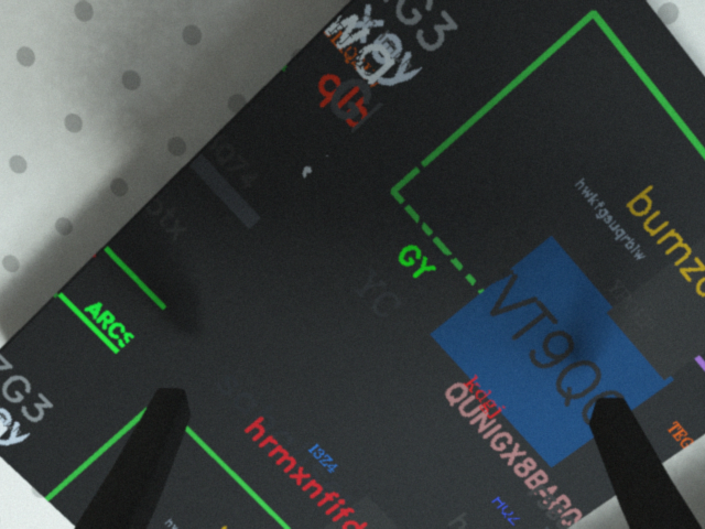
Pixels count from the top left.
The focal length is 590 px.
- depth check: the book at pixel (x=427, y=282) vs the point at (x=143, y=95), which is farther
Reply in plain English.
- In terms of distance to the camera, between the book at pixel (x=427, y=282) and the point at (x=143, y=95) the larger belongs to the point at (x=143, y=95).
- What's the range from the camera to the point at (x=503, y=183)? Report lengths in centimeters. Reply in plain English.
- The point at (x=503, y=183) has a depth from the camera of 13.0 cm.
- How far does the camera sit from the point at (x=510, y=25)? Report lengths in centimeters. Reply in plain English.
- From the viewpoint of this photo, the point at (x=510, y=25) is 12.2 cm away.
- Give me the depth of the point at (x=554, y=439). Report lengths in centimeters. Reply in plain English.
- From the viewpoint of this photo, the point at (x=554, y=439) is 14.2 cm away.
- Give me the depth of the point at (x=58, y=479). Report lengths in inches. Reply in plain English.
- The point at (x=58, y=479) has a depth from the camera of 6.2 in.
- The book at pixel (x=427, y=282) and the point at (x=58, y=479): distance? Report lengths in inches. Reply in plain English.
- The straight-line distance between the book at pixel (x=427, y=282) and the point at (x=58, y=479) is 4.3 in.
